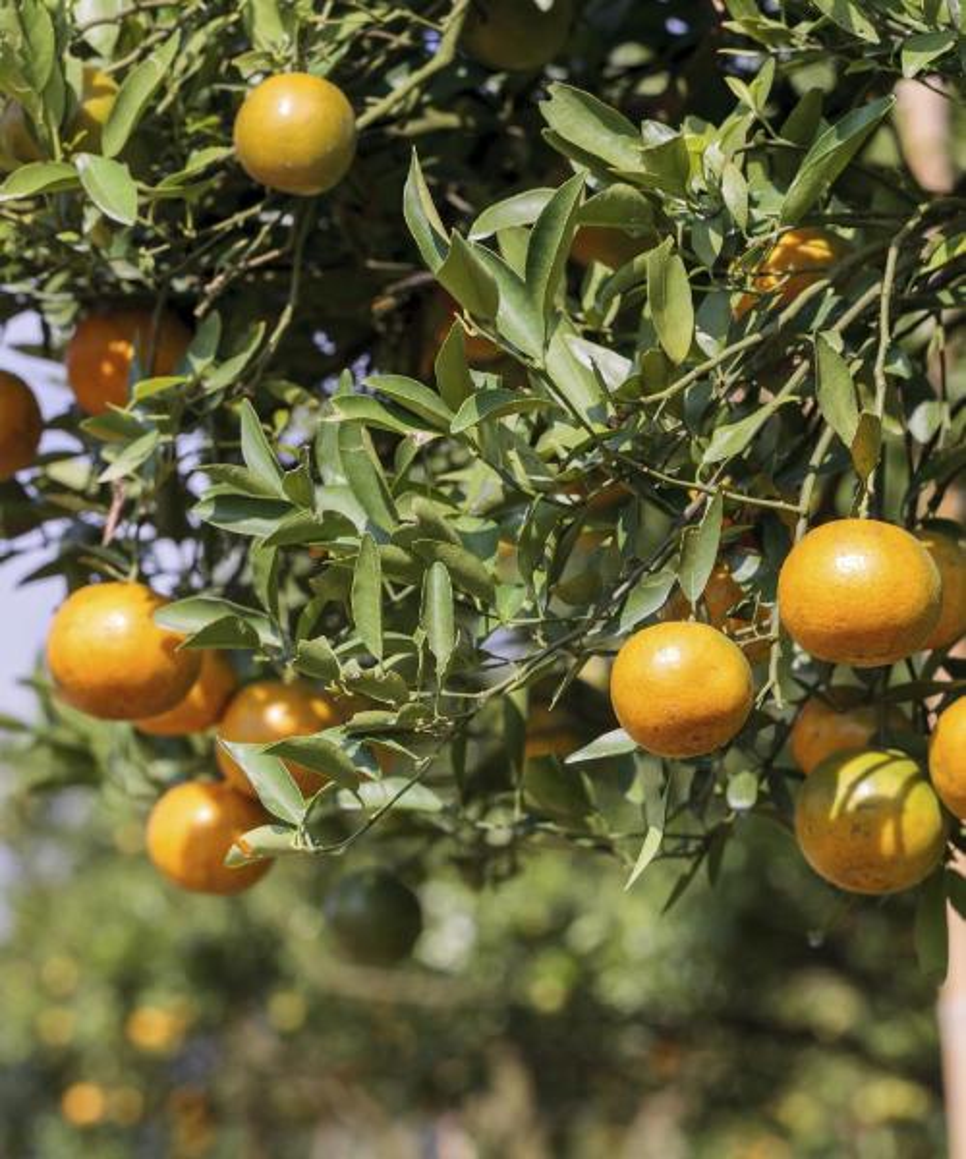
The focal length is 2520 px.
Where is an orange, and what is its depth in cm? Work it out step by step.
Position in the image: (860, 593)
Opposite edges: (779, 584), (939, 601)
Span in pixels = √((939 − 779)² + (601 − 584)²) = 161 px
Actual span ≈ 6.4 cm
Distance from the camera = focal length × actual span ÷ span in pixels = 2520 × 6.4 ÷ 161 = 100.2 cm
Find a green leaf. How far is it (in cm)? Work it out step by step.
Position in the image: (553, 246)
Opposite edges: (545, 325), (576, 174)
Span in pixels = √((576 − 545)² + (325 − 174)²) = 154 px
Actual span ≈ 6.2 cm
Distance from the camera = focal length × actual span ÷ span in pixels = 2520 × 6.2 ÷ 154 = 101.5 cm
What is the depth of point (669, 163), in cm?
105.2
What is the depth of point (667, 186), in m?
1.062
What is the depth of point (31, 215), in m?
1.240
